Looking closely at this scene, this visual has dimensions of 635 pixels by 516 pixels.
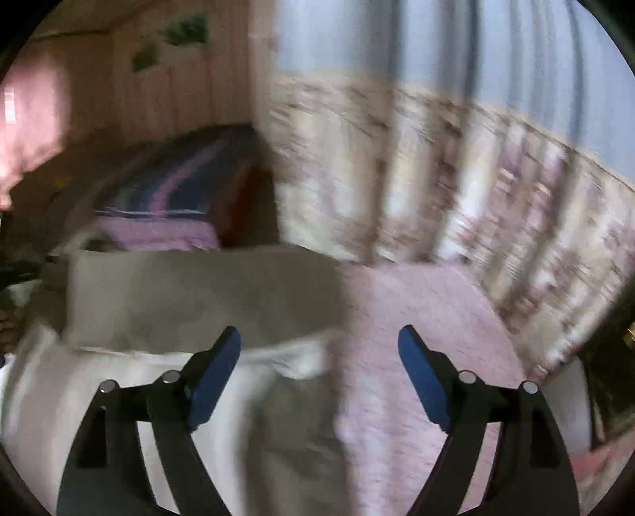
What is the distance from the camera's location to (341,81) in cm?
18.2

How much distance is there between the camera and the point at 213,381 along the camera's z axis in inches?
3.09

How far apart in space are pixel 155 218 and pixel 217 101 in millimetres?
2096

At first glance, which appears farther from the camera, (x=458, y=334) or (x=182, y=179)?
(x=182, y=179)

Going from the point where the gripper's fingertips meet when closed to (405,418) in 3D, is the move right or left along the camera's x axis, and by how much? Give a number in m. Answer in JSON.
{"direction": "right", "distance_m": 0.078}

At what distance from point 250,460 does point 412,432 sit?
0.14 metres

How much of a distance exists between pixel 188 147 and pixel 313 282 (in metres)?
2.10

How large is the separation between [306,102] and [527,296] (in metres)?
0.47

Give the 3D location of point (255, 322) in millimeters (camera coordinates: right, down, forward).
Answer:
(-58, 57, 216)

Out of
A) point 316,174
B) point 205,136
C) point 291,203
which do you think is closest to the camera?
point 316,174

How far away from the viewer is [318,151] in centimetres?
27.2

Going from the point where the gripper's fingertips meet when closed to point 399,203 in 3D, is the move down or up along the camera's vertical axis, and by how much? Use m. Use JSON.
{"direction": "up", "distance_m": 0.105}

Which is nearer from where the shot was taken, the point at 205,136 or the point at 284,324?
the point at 284,324

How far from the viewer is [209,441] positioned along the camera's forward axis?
0.15 meters

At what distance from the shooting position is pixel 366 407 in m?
0.19

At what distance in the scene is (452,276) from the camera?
12.36 inches

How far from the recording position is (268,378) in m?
0.21

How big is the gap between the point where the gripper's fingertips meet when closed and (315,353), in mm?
120

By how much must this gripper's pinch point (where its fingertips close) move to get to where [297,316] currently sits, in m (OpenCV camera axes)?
(-0.020, 0.017, 0.099)

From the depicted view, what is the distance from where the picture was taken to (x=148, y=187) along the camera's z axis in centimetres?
110.2

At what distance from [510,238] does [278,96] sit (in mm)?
402

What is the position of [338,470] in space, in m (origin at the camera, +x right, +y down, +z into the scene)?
(0.017, 0.170, 0.144)

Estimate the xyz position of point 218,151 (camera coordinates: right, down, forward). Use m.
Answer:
(-0.706, -0.771, 1.501)

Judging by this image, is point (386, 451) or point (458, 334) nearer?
point (386, 451)

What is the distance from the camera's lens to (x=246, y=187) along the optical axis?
169.8cm

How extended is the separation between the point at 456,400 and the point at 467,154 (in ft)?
0.98

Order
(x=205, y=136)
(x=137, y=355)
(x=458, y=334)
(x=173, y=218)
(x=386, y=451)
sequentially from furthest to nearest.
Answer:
(x=205, y=136) → (x=173, y=218) → (x=458, y=334) → (x=137, y=355) → (x=386, y=451)
